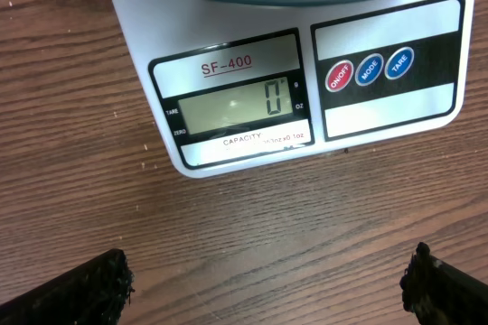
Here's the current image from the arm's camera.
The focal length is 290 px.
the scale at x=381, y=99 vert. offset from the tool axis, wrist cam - Up: 3.7 centimeters.
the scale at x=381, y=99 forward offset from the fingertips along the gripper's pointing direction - 7.3 centimeters.
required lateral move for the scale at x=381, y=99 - Right.
